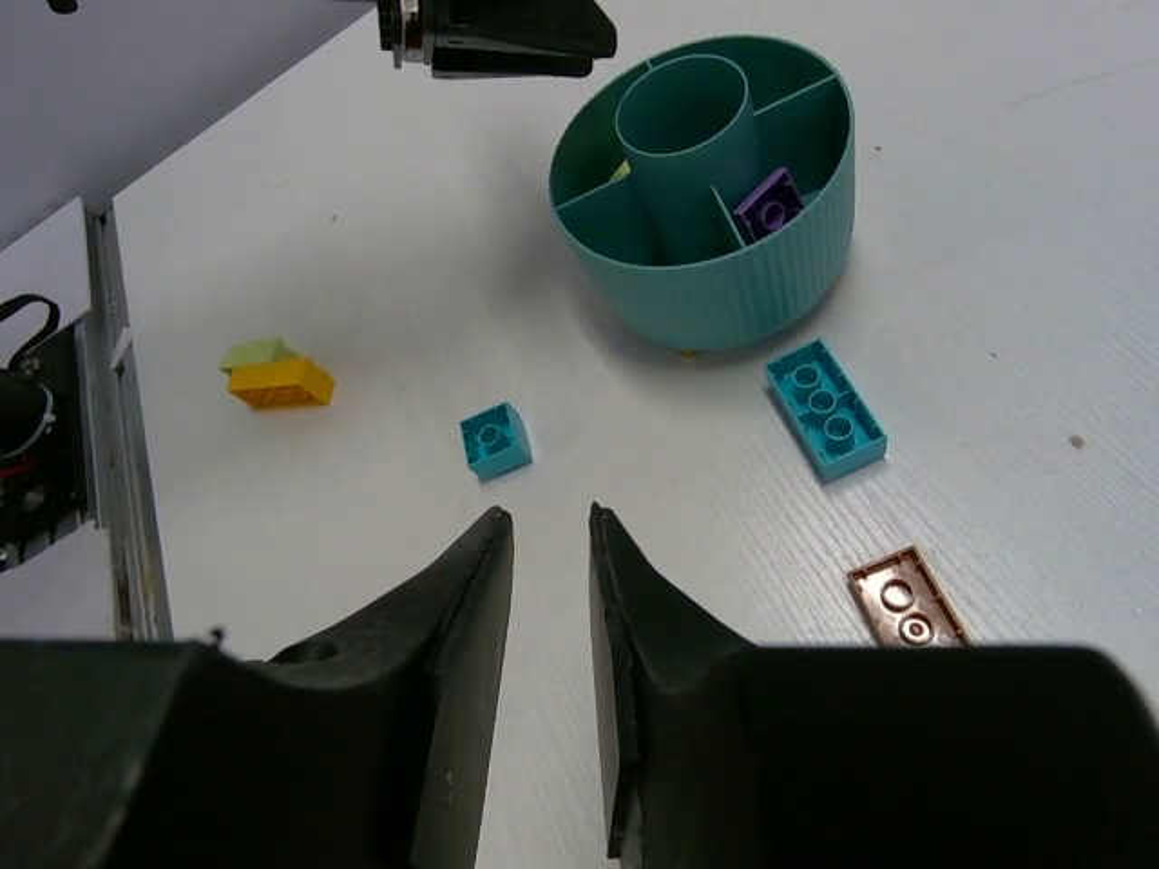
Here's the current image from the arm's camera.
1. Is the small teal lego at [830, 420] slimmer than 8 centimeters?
Yes
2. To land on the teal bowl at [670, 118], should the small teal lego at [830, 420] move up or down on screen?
Up
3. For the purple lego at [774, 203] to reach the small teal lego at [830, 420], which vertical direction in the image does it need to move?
Down
